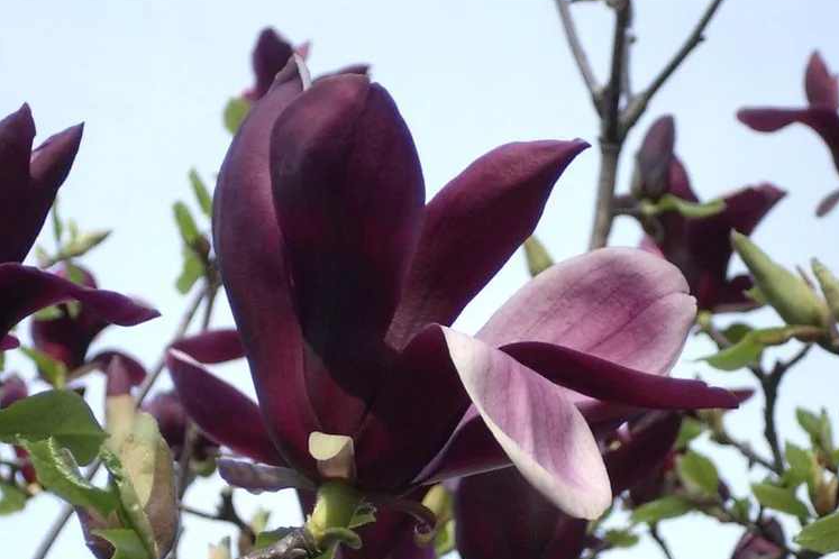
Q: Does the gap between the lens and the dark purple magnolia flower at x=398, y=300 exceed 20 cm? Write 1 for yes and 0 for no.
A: 1
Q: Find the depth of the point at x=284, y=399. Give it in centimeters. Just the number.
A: 38.6
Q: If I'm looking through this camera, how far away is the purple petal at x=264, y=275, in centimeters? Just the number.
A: 37.8
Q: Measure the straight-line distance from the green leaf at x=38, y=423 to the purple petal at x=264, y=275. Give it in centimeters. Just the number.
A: 7.2
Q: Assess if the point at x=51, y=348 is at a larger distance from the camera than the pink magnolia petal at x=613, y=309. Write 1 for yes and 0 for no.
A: 1
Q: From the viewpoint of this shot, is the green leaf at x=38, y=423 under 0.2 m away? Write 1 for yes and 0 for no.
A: 0
